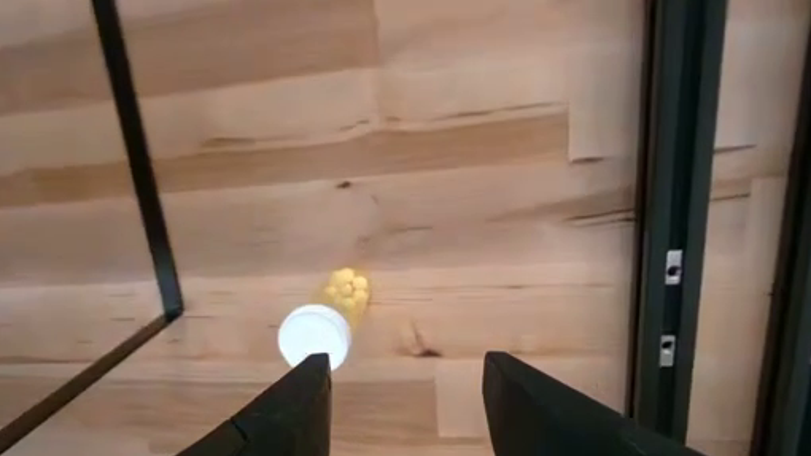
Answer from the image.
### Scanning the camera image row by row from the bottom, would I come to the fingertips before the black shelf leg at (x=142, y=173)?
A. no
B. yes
B

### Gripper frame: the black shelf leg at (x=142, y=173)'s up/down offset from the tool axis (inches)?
Up: 0.7 in

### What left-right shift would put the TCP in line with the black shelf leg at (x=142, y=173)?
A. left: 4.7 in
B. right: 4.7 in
A

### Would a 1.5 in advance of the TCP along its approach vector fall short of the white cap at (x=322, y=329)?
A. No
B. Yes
B

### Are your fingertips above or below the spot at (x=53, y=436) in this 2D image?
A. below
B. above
B

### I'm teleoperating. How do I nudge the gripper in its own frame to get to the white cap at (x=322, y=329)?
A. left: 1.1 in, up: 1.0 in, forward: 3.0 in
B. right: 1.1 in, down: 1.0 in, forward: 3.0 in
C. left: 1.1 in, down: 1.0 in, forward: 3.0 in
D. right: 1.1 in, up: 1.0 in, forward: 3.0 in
C

